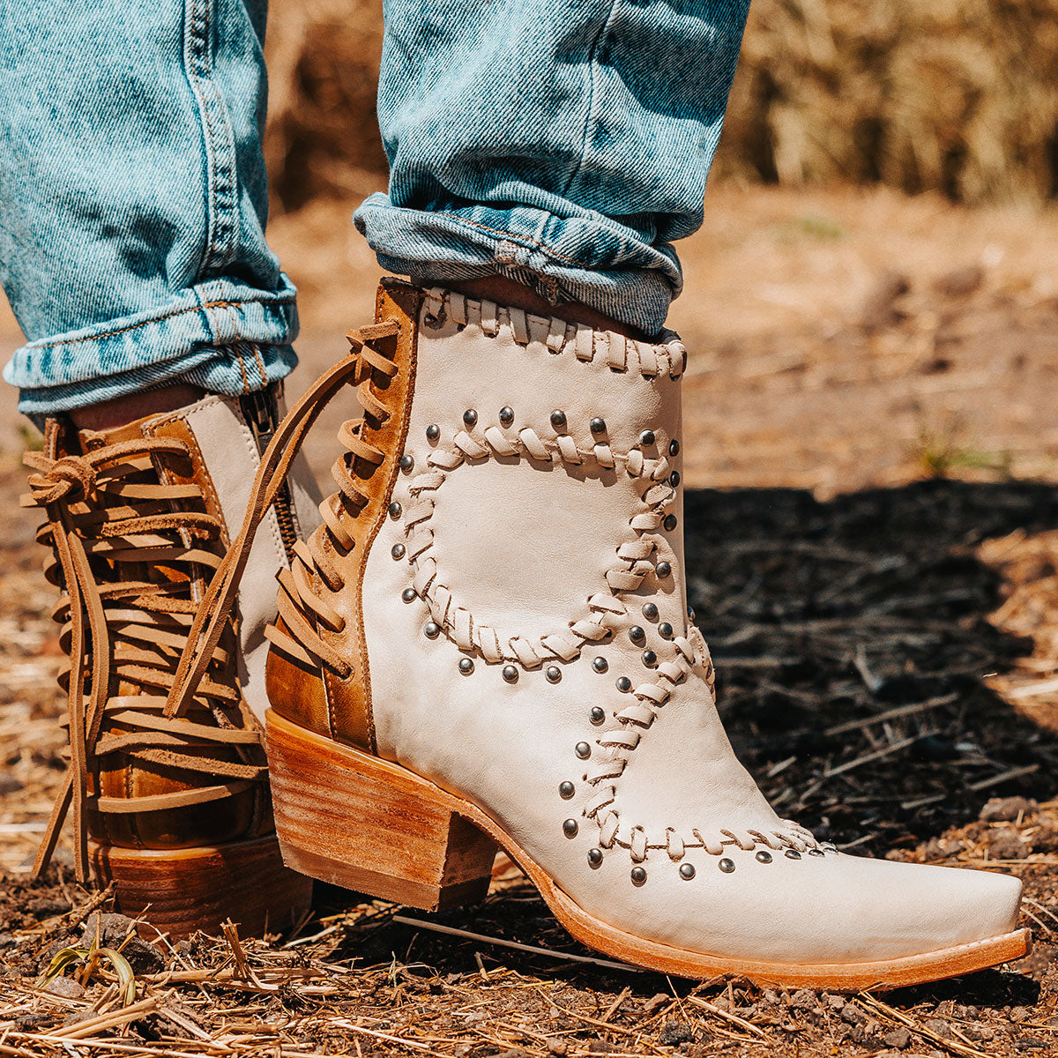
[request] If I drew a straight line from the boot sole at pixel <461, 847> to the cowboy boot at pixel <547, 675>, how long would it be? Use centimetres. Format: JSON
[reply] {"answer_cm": 7.2}
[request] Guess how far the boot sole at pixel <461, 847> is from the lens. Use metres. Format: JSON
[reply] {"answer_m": 0.673}
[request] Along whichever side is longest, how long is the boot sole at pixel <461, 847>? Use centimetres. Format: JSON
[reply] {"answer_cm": 27.8}
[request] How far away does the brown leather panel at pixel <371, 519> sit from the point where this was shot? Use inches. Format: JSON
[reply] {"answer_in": 26.9}
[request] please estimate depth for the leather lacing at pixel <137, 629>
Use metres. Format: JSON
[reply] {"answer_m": 0.713}
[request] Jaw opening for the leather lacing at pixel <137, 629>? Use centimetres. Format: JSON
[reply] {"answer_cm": 6.6}
